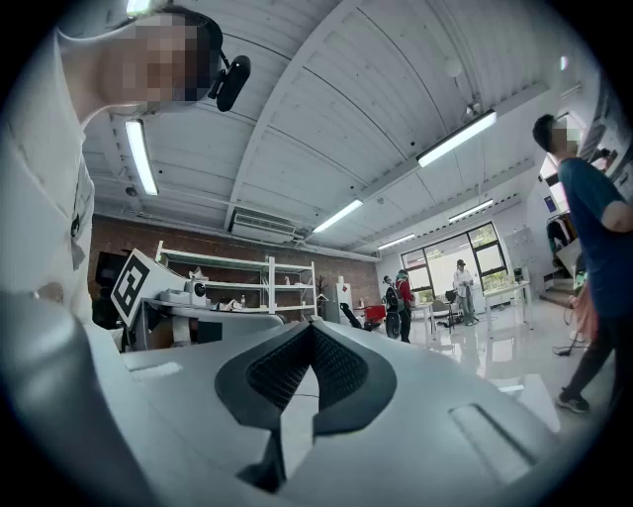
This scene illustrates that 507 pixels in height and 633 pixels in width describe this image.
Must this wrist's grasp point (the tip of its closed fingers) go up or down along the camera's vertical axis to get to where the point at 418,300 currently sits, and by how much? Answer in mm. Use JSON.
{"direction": "down", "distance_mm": 974}

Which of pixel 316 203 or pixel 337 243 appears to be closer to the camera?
pixel 316 203

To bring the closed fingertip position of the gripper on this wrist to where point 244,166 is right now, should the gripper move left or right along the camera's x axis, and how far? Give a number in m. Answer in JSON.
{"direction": "left", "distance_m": 0.893}

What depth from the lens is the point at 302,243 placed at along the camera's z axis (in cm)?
379.6

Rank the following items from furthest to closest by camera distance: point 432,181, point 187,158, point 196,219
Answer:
1. point 196,219
2. point 432,181
3. point 187,158

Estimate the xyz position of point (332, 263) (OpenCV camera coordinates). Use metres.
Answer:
(0.575, 0.492, 4.829)

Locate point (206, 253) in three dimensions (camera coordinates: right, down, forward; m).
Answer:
(-2.301, 0.089, 2.749)

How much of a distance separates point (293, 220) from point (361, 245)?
105.83 inches

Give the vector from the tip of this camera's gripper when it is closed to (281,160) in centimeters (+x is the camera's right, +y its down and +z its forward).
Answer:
(-46.1, -126.9, 176.3)

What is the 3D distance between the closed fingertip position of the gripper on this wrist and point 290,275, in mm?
3752

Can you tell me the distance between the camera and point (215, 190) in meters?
2.172

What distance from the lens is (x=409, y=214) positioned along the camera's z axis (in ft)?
11.149

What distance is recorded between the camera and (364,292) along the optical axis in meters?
5.370

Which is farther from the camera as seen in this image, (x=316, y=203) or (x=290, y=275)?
(x=290, y=275)

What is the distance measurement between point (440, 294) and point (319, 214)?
202.95 inches

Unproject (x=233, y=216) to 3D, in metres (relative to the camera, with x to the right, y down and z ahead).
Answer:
(-1.707, -0.681, 2.879)

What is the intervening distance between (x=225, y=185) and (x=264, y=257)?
189.3 centimetres

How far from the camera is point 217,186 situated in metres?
2.104

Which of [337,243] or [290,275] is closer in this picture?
[290,275]

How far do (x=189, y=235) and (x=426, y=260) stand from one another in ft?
24.034

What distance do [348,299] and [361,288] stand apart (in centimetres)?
164.1

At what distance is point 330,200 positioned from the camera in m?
2.791

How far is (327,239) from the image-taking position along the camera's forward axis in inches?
177.61

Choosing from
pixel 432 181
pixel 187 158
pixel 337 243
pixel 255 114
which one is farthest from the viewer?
pixel 337 243

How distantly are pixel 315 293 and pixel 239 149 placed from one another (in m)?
2.966

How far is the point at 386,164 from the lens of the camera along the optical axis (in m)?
1.993

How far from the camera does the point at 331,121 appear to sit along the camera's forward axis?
138.1 cm
